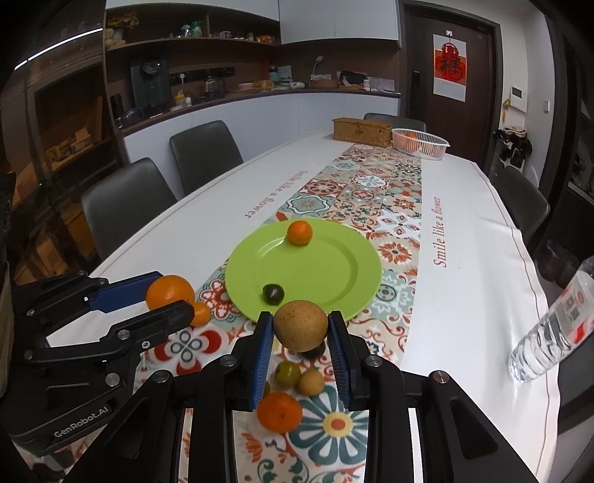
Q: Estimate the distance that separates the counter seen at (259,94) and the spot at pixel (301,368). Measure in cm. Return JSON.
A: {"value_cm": 171.1}
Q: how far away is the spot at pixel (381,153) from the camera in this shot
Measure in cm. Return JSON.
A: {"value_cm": 79.5}
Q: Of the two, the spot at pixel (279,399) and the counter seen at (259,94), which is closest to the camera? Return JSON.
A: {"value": "spot at pixel (279,399)"}
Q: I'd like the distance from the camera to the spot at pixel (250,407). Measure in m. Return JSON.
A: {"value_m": 0.065}
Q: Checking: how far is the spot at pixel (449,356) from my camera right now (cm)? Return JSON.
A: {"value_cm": 21.6}
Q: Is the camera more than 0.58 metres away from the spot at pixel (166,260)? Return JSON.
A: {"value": false}
